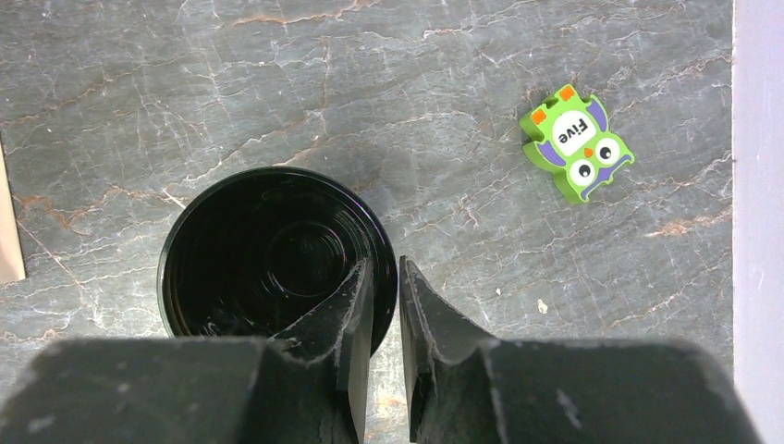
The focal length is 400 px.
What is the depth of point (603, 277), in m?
0.283
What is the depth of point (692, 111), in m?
0.289
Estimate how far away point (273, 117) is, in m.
0.259
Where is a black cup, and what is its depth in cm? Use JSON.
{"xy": [273, 233], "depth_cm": 21.2}
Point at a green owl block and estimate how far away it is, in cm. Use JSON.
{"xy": [572, 148], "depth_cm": 26.0}
